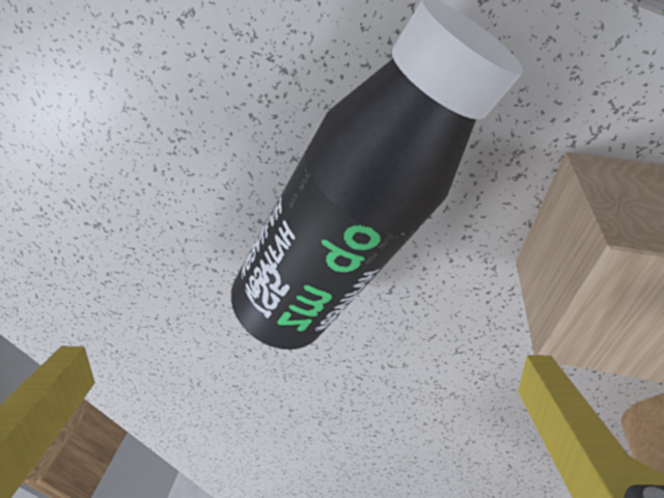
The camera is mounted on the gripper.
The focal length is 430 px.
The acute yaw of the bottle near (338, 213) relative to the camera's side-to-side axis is 62 degrees.
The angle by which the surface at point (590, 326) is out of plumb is 90 degrees.
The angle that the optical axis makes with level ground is 48 degrees.
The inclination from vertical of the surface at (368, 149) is 57 degrees.
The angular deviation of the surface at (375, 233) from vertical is 74 degrees.
